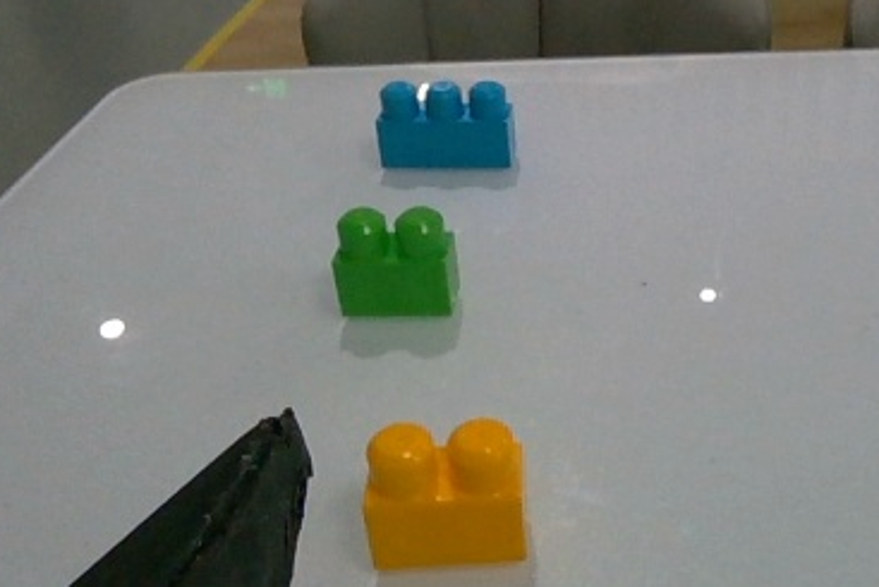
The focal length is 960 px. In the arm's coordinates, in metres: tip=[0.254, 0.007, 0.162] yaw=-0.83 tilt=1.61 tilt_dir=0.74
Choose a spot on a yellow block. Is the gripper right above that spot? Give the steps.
Yellow block: at (446, 494)
Spot straight below the gripper: below the picture
Gap right in the picture: about -0.056 m
Gap up in the picture: about 0.198 m
Picture right, in the arm's axes = (cos(yaw), sin(yaw)) = (cos(-0.83), sin(-0.83)) = (0.675, -0.738)
Picture up, in the arm's axes = (-sin(yaw), cos(yaw)) = (0.738, 0.675)
Move = gap right * picture right + gap up * picture up = -0.056 * (0.675, -0.738) + 0.198 * (0.738, 0.675) = (0.108, 0.175) m
Target = tip + move = (0.254, 0.007) + (0.108, 0.175) = (0.362, 0.182) m
Length of the move = sqrt(0.108^2 + 0.175^2) = 0.206 m
Lined up (within 0.02 m)? 0.206 >= 0.02, so no
